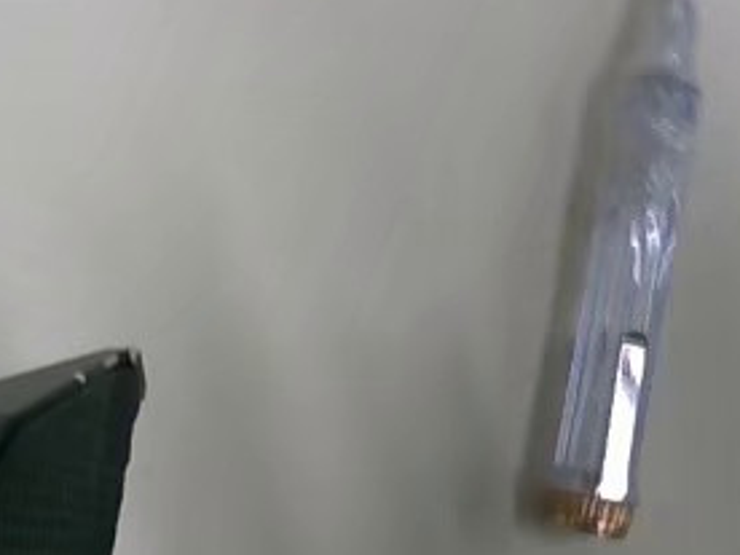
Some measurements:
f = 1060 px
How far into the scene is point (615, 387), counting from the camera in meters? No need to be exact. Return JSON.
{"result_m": 0.15}
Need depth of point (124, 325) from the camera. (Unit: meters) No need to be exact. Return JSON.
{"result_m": 0.14}
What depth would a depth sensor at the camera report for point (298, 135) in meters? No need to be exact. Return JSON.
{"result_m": 0.15}
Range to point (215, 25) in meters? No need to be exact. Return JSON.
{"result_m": 0.15}
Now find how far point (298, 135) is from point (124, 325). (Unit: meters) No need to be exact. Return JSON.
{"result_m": 0.03}
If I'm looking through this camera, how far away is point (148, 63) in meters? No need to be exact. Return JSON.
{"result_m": 0.14}
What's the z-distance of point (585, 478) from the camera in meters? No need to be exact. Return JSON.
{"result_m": 0.15}
